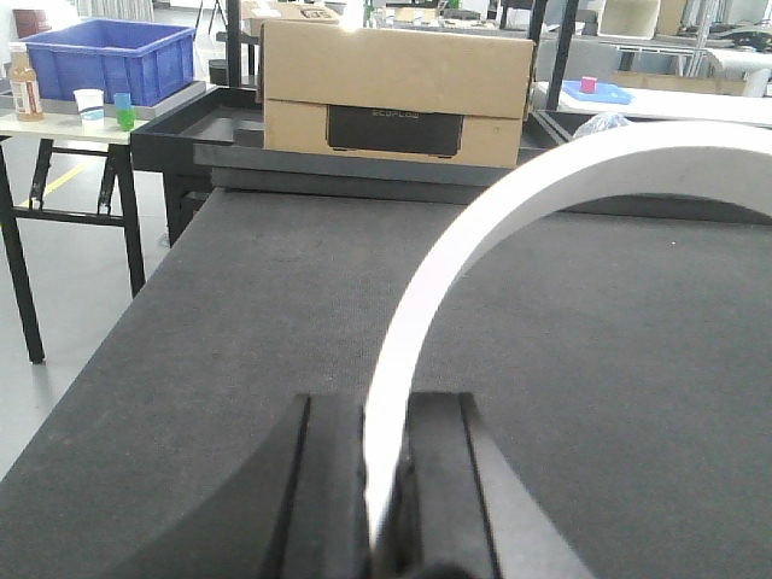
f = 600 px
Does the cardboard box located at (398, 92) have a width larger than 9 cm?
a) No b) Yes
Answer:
b
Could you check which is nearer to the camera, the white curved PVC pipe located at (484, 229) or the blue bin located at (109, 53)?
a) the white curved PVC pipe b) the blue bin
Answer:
a
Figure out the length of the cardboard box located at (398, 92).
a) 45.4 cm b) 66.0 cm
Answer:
a
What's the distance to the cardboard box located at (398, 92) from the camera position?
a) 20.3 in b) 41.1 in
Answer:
b
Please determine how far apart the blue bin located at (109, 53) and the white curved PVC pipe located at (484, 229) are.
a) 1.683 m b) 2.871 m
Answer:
a
